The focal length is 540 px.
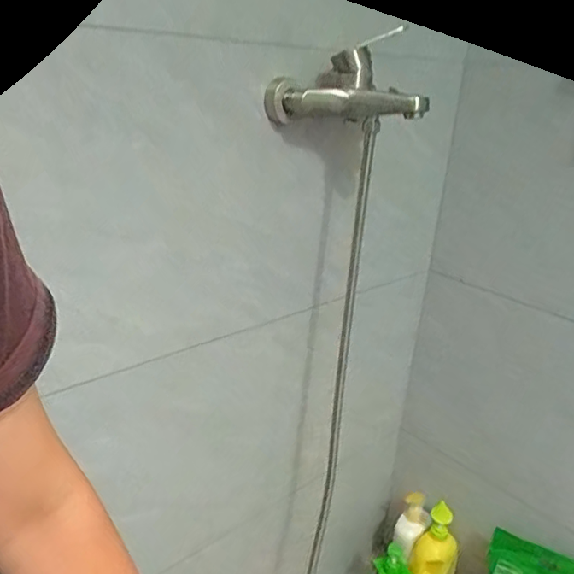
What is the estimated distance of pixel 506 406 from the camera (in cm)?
110.2

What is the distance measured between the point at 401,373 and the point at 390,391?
0.158 ft

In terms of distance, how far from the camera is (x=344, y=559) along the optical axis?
50.12 inches

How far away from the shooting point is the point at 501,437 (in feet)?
3.702

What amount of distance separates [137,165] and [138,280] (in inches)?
5.45

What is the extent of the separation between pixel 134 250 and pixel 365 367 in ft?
2.222

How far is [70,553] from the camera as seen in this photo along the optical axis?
329 mm

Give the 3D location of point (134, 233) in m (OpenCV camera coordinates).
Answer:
(-0.182, -0.064, 0.649)

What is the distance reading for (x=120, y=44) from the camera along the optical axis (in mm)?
557

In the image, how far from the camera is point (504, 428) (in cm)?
111.9

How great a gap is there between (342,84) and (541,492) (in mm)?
898

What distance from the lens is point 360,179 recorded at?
75.2 cm

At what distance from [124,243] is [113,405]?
0.220 metres

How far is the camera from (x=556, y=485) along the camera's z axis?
1.074 metres

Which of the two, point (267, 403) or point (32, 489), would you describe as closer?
point (32, 489)

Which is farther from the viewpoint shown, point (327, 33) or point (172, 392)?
point (172, 392)

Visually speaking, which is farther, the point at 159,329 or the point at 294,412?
the point at 294,412

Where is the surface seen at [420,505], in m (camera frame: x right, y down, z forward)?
(0.293, 0.479, 1.191)

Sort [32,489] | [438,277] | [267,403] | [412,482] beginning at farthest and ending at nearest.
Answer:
[412,482] > [438,277] > [267,403] > [32,489]

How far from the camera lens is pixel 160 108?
61.5 cm

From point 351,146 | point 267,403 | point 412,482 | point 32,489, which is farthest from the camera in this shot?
point 412,482

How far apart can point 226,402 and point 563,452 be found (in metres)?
0.685

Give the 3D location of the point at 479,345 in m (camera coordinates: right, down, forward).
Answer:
(0.388, 0.118, 1.092)
